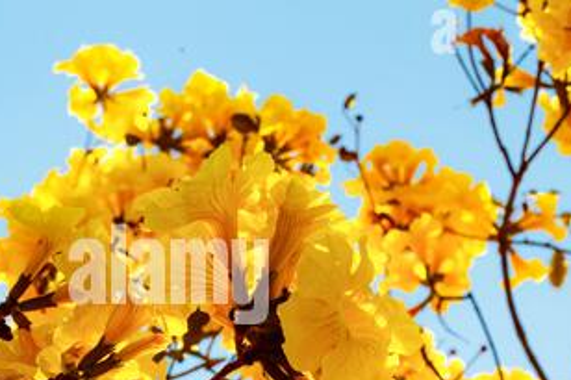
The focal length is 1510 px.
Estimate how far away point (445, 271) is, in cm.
125.5
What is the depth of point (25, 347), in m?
0.69
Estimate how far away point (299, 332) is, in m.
0.62
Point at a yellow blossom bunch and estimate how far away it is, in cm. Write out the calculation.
Pixel: (423, 219)
Edge pixels: (379, 147), (464, 291)
Span in pixels = √((464 − 379)² + (291 − 147)²) = 167 px
Real span ≈ 14.0 cm
Depth = focal length × real span ÷ span in pixels = 1510 × 14.0 ÷ 167 = 126.6 cm
